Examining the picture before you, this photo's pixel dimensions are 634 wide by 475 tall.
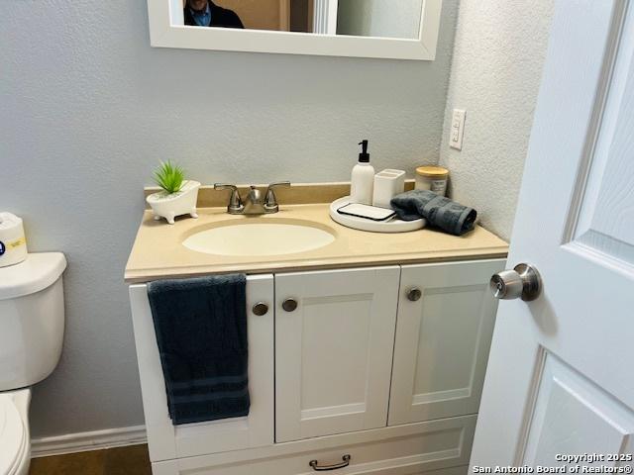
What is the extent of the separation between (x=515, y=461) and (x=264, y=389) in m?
0.58

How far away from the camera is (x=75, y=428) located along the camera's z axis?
158 centimetres

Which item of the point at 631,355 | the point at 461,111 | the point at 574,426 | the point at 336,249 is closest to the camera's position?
the point at 631,355

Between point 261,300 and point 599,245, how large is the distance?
27.1 inches

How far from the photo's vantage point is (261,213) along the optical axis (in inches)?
55.7

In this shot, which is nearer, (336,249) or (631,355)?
(631,355)

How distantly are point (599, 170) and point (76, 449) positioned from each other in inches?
69.6

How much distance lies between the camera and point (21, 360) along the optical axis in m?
1.30

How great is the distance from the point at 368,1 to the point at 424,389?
3.76 ft

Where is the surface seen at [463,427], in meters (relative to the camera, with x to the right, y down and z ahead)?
(0.43, 0.56, 1.35)

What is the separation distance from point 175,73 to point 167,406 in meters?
0.90

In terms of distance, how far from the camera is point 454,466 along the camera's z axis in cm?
140

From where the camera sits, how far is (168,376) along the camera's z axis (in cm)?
106

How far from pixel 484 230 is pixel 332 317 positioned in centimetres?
53

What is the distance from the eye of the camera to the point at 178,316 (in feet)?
3.35

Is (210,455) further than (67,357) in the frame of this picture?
No

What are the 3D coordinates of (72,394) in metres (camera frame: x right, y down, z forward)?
(-0.82, 0.53, 1.54)

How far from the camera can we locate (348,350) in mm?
1175

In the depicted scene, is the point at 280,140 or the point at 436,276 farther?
the point at 280,140

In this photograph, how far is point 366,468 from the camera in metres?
1.33

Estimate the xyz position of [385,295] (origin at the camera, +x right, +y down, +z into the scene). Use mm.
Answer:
(172, 144, 1142)

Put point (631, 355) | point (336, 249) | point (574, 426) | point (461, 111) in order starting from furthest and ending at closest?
point (461, 111) > point (336, 249) > point (574, 426) > point (631, 355)

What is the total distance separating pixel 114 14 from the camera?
1.23 metres
